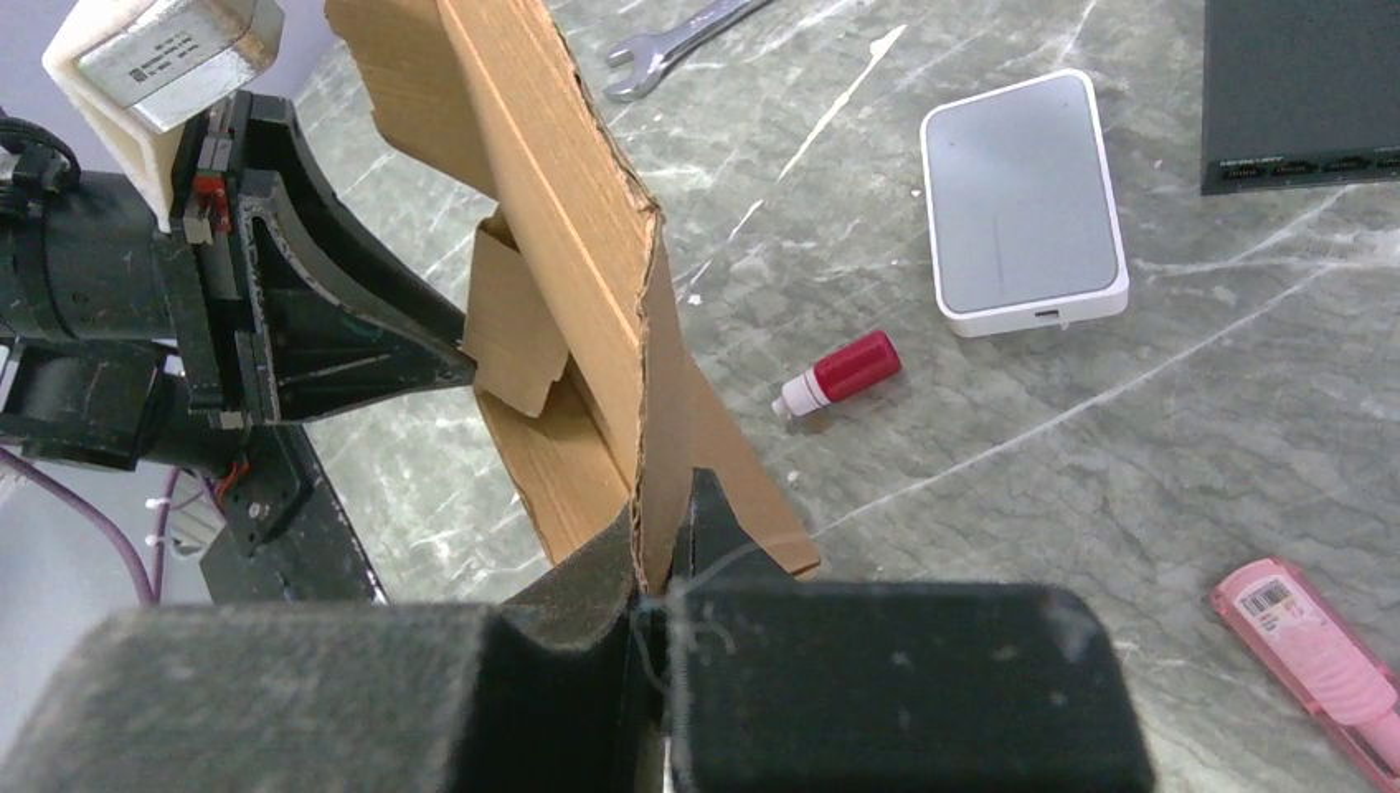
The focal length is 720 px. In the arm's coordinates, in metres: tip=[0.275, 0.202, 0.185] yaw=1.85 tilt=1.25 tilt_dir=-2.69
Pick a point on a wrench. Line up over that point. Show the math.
Wrench: at (654, 50)
Going straight down, the gripper lands at: (898, 564)
Error right in the picture: about -0.120 m
Error up in the picture: about 0.312 m
Picture right, in the arm's axes = (cos(yaw), sin(yaw)) = (cos(1.85), sin(1.85)) = (-0.276, 0.961)
Picture up, in the arm's axes = (-sin(yaw), cos(yaw)) = (-0.961, -0.276)
Move = error right * picture right + error up * picture up = -0.120 * (-0.276, 0.961) + 0.312 * (-0.961, -0.276) = (-0.267, -0.201) m
Goal = tip + move = (0.275, 0.202) + (-0.267, -0.201) = (0.008, 0.001) m
Length of the move = sqrt((-0.267)^2 + (-0.201)^2) = 0.334 m
Lined up before the move (within 0.02 m)? 0.334 >= 0.02, so no
